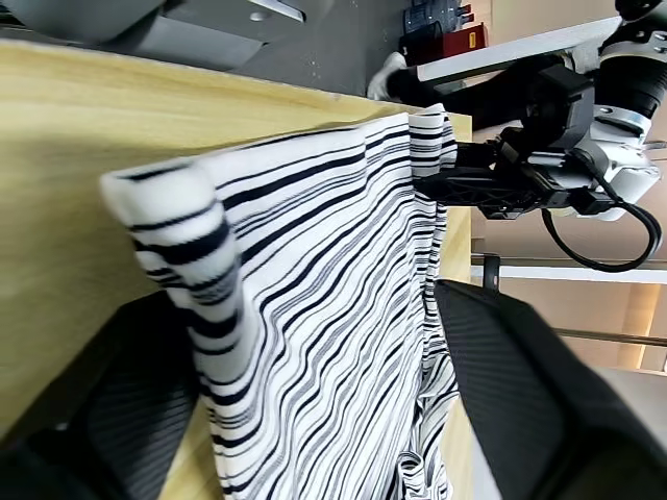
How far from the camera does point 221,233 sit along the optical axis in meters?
0.069

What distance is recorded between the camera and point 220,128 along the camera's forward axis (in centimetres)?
9.6

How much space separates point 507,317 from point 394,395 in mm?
188

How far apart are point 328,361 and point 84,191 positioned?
109mm

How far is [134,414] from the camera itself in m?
0.066

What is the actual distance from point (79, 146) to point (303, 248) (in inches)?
2.75

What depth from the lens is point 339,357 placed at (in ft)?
0.501

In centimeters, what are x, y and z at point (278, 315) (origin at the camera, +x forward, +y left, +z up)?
(10.9, 1.8, -1.6)

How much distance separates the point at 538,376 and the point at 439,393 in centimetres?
28.7

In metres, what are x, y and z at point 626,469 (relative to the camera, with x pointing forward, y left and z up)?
(0.044, -0.042, -0.029)

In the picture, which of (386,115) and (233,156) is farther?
(386,115)

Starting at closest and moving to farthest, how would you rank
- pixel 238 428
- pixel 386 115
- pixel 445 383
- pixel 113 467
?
pixel 113 467, pixel 238 428, pixel 386 115, pixel 445 383

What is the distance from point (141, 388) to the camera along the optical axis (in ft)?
0.220

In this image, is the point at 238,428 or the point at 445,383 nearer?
the point at 238,428

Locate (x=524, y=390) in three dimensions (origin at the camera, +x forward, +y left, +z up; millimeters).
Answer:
(61, -37, -24)

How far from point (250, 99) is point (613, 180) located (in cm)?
28.4

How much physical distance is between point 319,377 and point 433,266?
0.185m

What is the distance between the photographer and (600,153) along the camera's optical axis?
9.40 inches

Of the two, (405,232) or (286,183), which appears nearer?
(286,183)

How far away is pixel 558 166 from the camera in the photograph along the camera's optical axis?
0.233m

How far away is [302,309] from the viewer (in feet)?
0.401

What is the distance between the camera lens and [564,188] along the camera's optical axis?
0.231 meters

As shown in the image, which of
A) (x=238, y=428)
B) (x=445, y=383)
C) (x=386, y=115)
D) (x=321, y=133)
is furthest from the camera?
(x=445, y=383)
